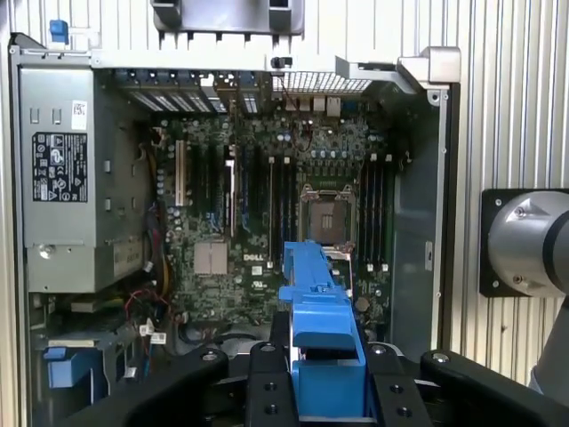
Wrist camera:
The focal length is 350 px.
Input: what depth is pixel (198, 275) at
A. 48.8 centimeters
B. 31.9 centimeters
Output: A.
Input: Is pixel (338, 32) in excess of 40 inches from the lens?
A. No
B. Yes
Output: A.
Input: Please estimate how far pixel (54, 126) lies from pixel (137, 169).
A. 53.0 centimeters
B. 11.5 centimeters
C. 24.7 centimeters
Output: B.
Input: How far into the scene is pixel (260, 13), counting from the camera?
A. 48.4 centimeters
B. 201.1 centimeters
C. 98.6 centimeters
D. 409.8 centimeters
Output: A.
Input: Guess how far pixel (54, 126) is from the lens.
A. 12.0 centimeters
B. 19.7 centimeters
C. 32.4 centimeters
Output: C.
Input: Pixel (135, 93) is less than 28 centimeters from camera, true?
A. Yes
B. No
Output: B.
